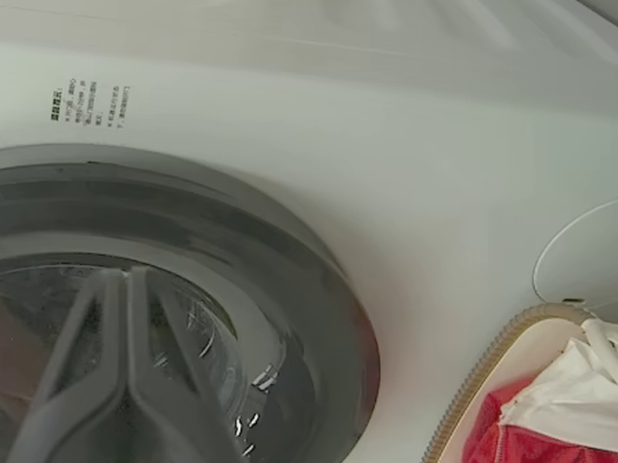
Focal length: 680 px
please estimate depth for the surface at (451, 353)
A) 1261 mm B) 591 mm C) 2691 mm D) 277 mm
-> B
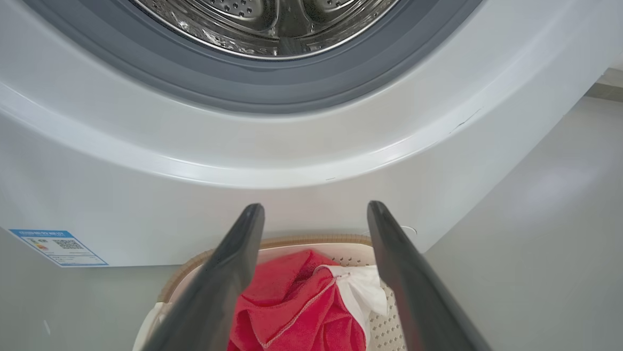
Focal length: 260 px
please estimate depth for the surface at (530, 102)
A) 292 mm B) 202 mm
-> B
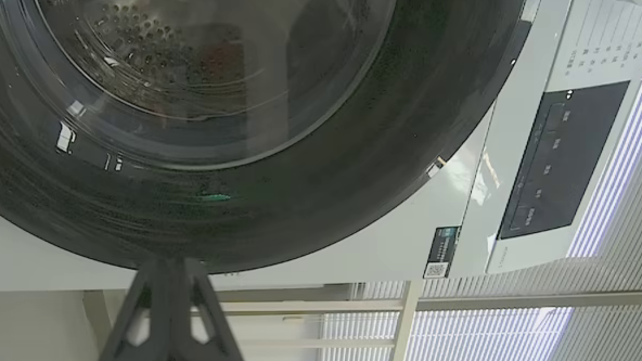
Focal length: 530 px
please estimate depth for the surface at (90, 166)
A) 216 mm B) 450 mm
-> B
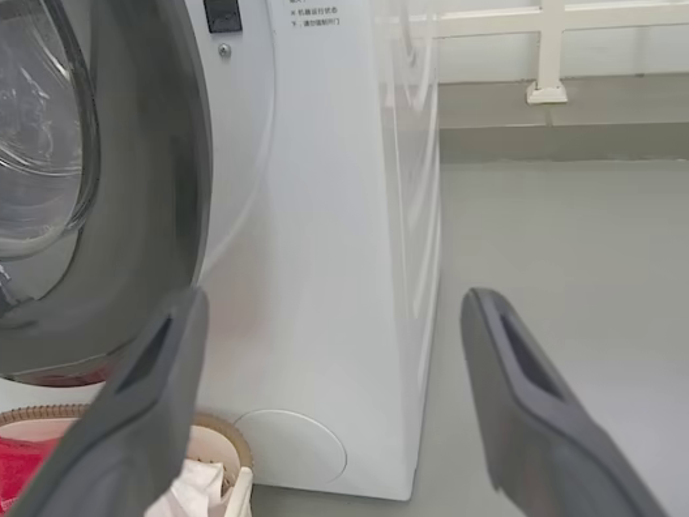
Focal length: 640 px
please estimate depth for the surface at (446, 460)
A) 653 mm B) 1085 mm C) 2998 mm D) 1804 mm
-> A
